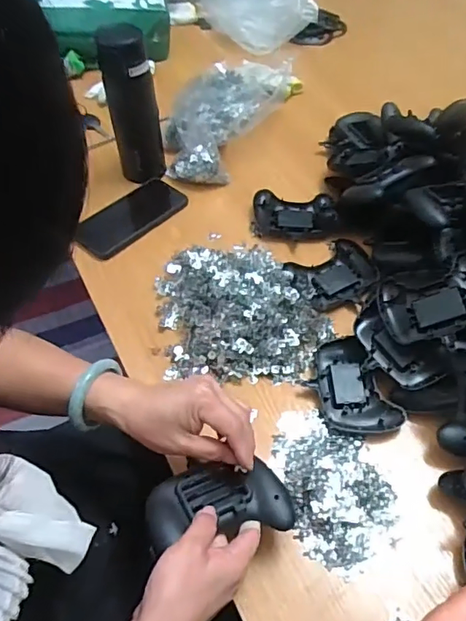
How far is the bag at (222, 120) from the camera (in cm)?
90.1
